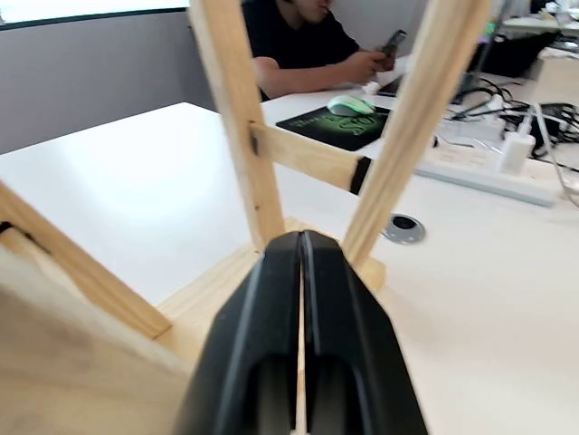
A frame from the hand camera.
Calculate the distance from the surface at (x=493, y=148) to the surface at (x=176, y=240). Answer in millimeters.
566 mm.
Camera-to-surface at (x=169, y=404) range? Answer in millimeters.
162 mm.
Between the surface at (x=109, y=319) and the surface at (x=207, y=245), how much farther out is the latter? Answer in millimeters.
203 mm.
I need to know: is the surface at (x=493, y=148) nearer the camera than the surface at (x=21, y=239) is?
Nope.
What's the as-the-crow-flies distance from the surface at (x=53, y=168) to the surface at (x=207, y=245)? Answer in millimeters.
414 mm.
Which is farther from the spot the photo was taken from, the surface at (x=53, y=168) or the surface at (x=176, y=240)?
The surface at (x=53, y=168).
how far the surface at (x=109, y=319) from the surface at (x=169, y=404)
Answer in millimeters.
72 mm.
